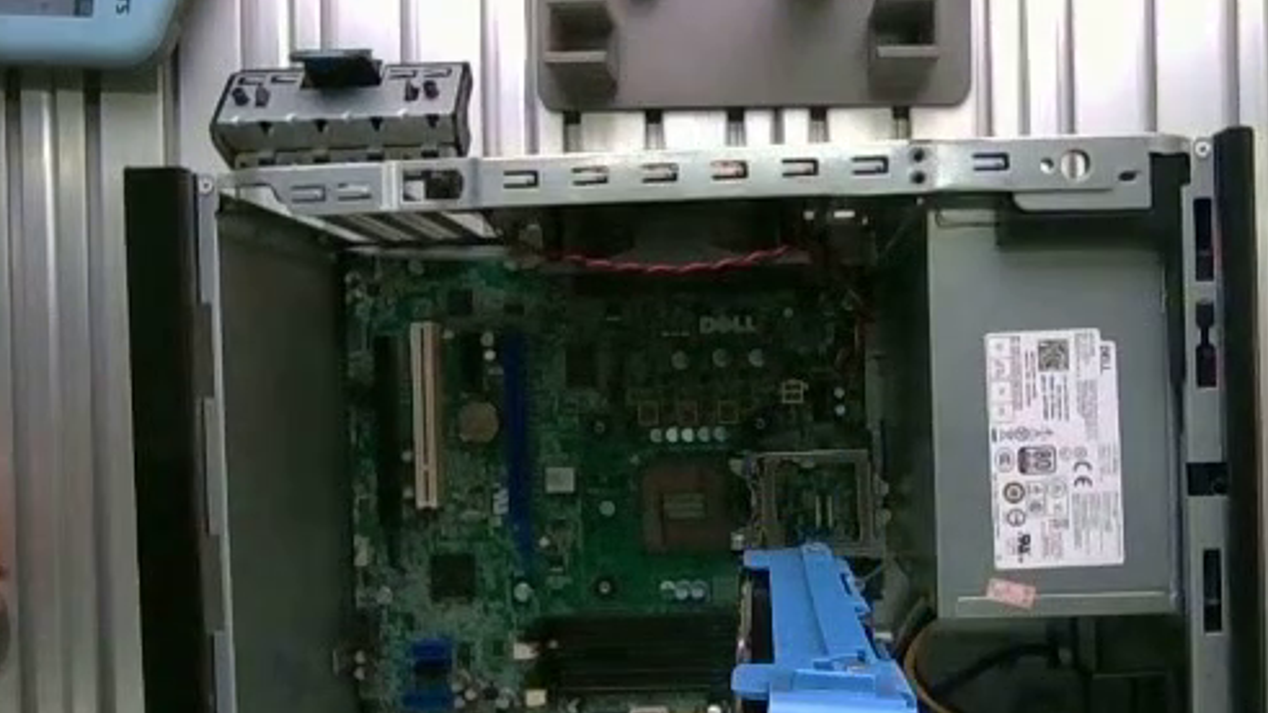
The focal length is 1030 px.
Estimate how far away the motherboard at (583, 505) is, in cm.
47.9
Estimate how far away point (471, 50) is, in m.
0.497
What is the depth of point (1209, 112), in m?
0.490
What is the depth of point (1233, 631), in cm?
32.1
